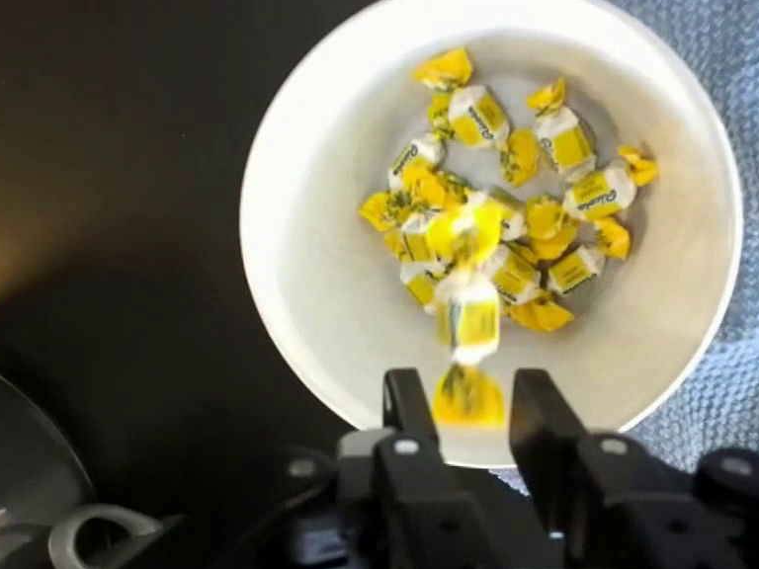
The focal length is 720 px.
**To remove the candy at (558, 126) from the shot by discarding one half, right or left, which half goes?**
Right.

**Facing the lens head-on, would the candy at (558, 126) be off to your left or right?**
Left.

